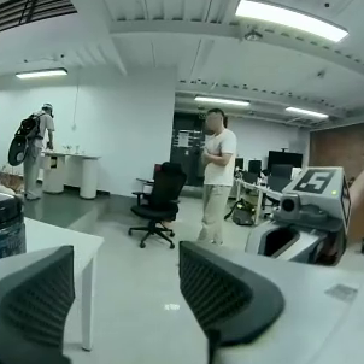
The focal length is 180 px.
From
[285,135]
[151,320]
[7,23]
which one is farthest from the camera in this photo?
[285,135]

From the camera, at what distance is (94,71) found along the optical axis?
286.0cm

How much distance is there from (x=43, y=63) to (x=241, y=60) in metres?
3.729

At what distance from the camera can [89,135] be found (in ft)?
9.954

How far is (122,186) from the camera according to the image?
326.2cm

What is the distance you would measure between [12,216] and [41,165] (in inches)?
109.51

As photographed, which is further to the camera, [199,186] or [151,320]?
[199,186]

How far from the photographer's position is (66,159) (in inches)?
118.25

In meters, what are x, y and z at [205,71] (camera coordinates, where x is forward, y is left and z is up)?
(3.227, -0.556, 2.081)

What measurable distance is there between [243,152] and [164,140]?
325.8 cm

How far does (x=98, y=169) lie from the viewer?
287.7 cm

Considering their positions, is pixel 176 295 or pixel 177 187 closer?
pixel 176 295

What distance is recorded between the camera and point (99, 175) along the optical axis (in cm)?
316.9

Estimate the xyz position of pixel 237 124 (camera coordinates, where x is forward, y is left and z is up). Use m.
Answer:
(5.545, -1.757, 1.687)

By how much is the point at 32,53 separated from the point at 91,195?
2.901 metres

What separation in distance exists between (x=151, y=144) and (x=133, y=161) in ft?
1.547

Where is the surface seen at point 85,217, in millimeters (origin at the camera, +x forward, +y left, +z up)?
(2187, 1242, -512)

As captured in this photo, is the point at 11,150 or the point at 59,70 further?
the point at 59,70

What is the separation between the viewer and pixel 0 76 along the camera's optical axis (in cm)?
245.8

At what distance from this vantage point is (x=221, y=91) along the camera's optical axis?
3.882m

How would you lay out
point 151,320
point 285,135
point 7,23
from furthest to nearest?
point 285,135, point 7,23, point 151,320

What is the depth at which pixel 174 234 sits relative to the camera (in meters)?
2.751

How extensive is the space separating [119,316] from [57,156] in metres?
2.672
